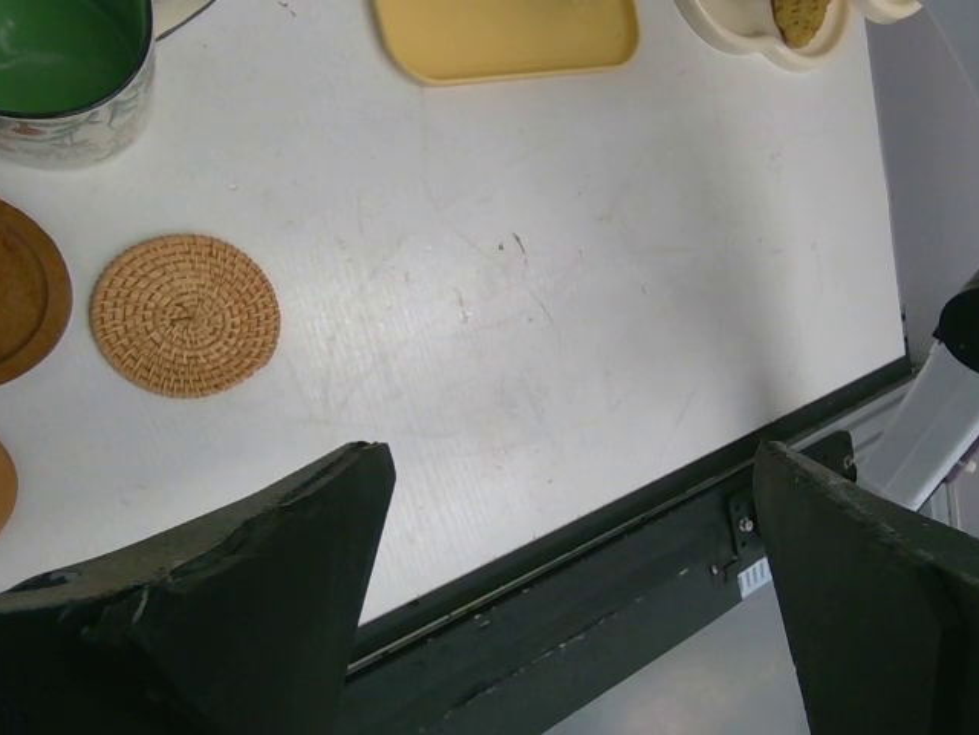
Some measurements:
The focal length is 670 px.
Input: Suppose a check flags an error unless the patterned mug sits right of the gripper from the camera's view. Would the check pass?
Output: No
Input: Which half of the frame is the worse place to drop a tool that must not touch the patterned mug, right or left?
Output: Left
